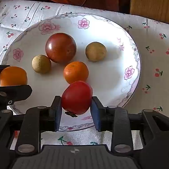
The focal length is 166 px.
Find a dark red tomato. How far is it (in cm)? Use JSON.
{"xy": [60, 48], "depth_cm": 21.1}
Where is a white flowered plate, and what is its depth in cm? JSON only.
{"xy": [130, 46], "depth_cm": 20.8}
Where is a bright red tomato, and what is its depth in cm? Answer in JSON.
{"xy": [77, 97], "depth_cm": 14.3}
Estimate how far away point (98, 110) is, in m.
0.11
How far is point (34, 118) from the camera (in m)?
0.09
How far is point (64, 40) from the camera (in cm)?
21.1
